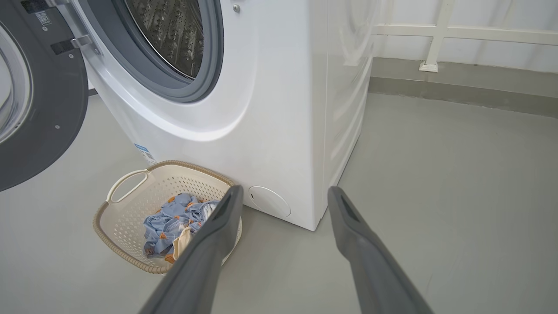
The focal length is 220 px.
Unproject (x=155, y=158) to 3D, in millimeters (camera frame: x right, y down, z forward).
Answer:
(-356, 2, 624)

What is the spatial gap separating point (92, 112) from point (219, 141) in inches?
48.71

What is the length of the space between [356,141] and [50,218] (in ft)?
3.259

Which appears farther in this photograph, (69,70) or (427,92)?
(427,92)

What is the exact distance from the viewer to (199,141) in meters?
0.448

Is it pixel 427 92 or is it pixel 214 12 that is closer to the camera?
pixel 214 12

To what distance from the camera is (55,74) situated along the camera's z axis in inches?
15.63

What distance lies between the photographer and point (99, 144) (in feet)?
3.046

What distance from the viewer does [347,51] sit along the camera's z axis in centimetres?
33.8

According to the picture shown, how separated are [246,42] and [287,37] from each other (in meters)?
0.068

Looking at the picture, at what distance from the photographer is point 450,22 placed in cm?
77.5

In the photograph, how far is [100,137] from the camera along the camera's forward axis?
976 mm

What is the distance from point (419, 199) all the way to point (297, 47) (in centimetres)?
49.5

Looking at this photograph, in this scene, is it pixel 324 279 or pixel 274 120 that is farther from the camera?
pixel 324 279

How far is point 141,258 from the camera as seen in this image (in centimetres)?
40.3

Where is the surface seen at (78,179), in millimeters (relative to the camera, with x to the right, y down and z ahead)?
(-723, 78, 756)

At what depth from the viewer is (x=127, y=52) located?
1.365ft

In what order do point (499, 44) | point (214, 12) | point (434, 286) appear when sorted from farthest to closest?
point (499, 44) > point (434, 286) > point (214, 12)

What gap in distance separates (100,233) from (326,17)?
0.516m

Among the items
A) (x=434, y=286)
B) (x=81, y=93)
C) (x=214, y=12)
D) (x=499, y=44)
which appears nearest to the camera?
(x=214, y=12)

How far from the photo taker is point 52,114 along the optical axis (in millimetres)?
425

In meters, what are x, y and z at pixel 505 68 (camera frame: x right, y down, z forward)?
(0.936, -0.368, 0.838)

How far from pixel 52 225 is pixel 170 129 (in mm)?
512
